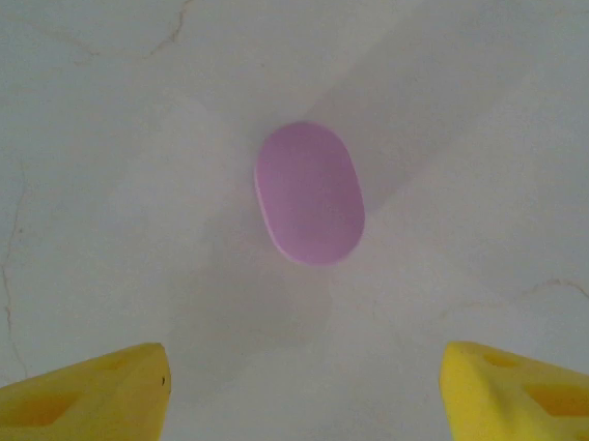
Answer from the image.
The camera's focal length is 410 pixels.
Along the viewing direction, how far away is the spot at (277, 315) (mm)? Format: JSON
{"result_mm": 184}

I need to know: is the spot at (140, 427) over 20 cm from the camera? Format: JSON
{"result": false}

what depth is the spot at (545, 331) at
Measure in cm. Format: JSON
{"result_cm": 20}

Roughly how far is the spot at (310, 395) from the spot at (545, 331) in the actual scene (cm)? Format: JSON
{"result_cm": 12}

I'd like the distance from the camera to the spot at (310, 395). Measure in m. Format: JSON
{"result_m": 0.19}

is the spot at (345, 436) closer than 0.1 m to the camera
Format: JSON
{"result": false}

